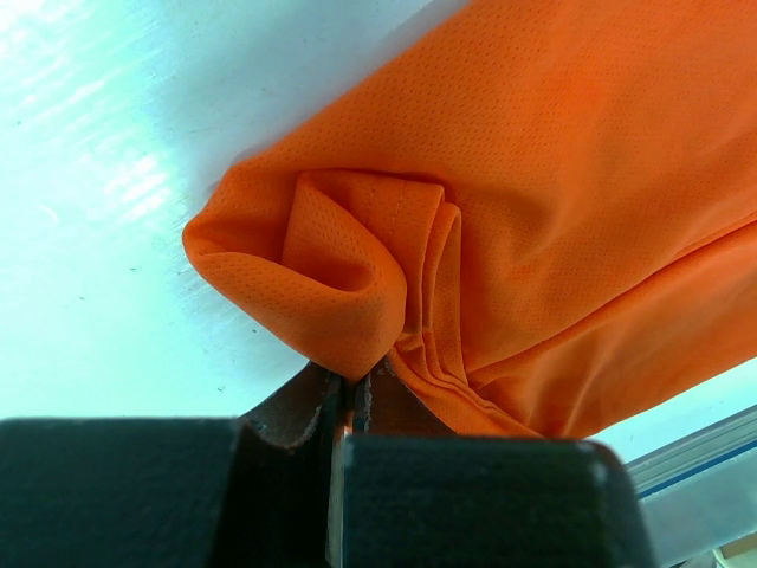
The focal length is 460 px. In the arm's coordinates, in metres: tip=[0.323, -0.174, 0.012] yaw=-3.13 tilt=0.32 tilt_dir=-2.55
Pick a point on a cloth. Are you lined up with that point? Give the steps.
Cloth: at (516, 215)
Spot straight below the gripper: (355, 333)
Offset right in the image ≈ 0.044 m
Offset up in the image ≈ 0.042 m
Image right, in the arm's axes = (cos(yaw), sin(yaw)) = (cos(-3.13), sin(-3.13)) = (-1.000, -0.012)
Image up, in the arm's axes = (-sin(yaw), cos(yaw)) = (0.012, -1.000)
Move = offset right × image right + offset up × image up = 0.044 × (-1.000, -0.012) + 0.042 × (0.012, -1.000) = (-0.043, -0.043) m
Goal = tip + move = (0.323, -0.174) + (-0.043, -0.043) = (0.280, -0.217) m
Length of the move = √((-0.043)² + (-0.043)²) = 0.061 m
Lined up (within 0.02 m)? 0.061 ≥ 0.02, so no
